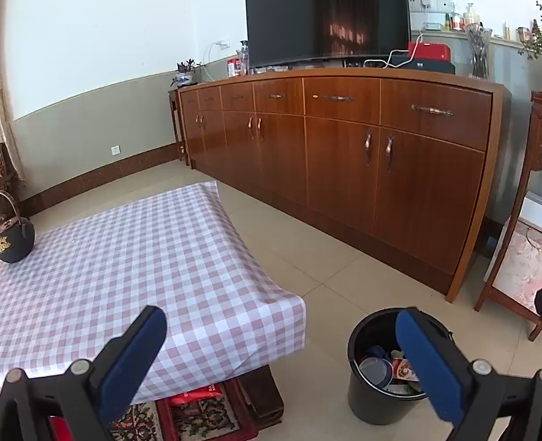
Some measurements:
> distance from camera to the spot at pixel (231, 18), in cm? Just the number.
189
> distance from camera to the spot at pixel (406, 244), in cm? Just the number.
95
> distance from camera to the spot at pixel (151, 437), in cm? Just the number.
43
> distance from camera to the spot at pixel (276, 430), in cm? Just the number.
54
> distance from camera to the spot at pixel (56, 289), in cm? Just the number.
40
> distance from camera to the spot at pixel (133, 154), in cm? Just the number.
258
